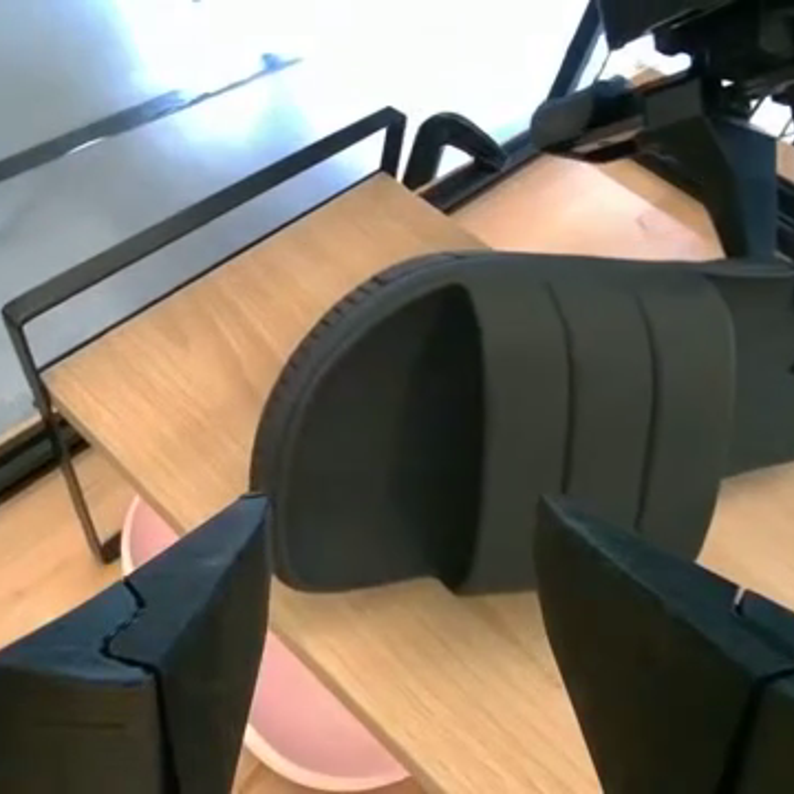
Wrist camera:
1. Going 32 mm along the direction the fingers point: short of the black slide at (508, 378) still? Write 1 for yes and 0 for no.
1
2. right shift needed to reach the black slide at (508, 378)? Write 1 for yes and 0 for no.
1
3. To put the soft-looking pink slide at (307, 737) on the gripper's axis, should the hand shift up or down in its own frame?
Down.
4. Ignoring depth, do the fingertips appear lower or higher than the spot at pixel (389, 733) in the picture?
Higher.
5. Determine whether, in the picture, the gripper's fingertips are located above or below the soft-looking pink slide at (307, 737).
Above.
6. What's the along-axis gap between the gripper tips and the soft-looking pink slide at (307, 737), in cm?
About 15.3 cm.
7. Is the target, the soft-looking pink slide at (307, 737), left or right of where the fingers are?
Left.
